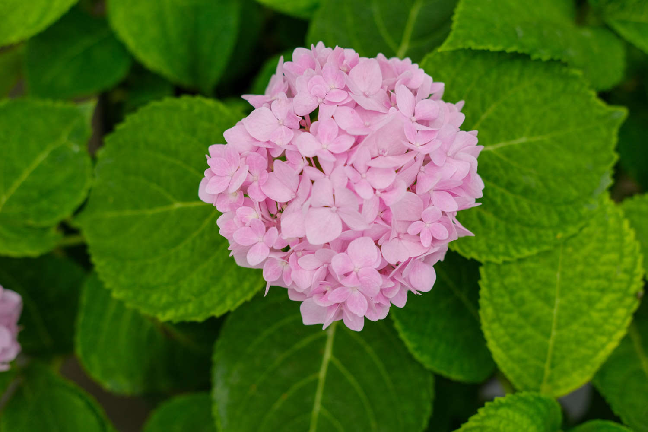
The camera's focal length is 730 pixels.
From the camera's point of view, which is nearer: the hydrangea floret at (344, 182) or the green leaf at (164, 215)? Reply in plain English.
Closer: the hydrangea floret

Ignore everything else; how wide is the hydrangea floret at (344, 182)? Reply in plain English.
roughly 13.3 centimeters

